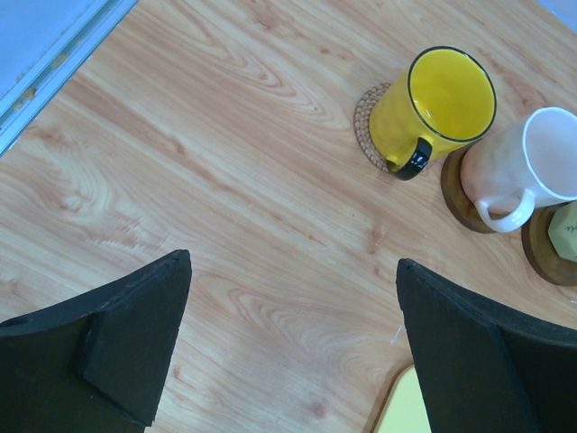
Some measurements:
Is the yellow cup narrow enough for a parallel gripper with a 0.06 m stroke?
No.
Toward which side of the image, left or right, must the yellow cup move to be horizontally centred?
left
If the robot picked up the wooden coaster located at column 555, row 270, would it need to carry it left or right to reach the yellow cup?
left
Vertically in the frame, which direction is the wooden coaster located at column 555, row 270 from the yellow cup: down or up?
down
